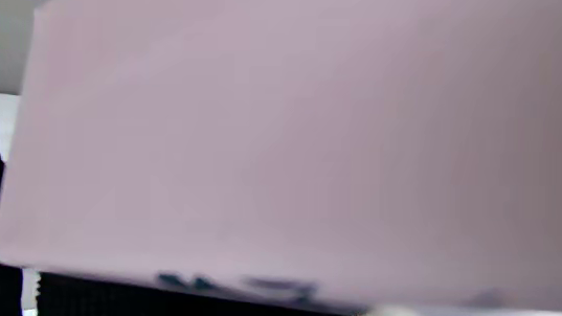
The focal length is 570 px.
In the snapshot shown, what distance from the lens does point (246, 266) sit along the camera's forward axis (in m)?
0.07

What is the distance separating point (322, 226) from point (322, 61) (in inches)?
0.80

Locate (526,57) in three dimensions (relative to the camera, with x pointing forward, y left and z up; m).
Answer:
(0.062, -0.024, 0.010)

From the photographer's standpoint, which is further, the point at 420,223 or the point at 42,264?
the point at 42,264

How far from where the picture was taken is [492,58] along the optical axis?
0.06 meters

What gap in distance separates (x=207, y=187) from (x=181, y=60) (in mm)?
21

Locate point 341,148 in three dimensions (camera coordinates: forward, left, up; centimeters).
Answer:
(6.9, -0.7, 0.1)

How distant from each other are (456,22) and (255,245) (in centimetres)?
3.3

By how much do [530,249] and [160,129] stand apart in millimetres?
50

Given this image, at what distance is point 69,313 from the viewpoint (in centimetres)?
9.0

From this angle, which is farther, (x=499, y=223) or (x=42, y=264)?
(x=42, y=264)

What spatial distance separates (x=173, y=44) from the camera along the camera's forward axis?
8.6 centimetres

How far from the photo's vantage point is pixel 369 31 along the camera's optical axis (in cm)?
7.1

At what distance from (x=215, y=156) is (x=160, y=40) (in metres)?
0.02

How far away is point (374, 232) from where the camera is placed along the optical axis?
0.211ft

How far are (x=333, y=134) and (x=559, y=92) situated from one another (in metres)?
0.02

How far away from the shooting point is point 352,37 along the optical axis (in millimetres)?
72

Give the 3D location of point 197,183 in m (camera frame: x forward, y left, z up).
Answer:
(0.076, 0.011, -0.003)

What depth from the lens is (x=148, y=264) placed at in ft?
0.25

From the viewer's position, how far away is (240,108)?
0.252ft
